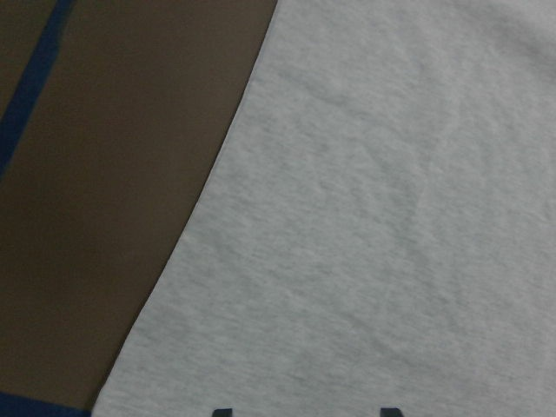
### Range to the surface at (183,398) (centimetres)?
About 18.6 cm.

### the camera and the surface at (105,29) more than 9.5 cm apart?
Yes.

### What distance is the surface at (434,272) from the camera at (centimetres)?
About 22.8 cm.

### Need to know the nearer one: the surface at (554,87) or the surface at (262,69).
The surface at (262,69).

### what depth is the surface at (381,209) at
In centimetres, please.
About 22.5 cm.

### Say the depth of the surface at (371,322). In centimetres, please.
About 21.7 cm.

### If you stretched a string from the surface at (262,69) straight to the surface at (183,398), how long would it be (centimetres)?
About 16.7 cm.

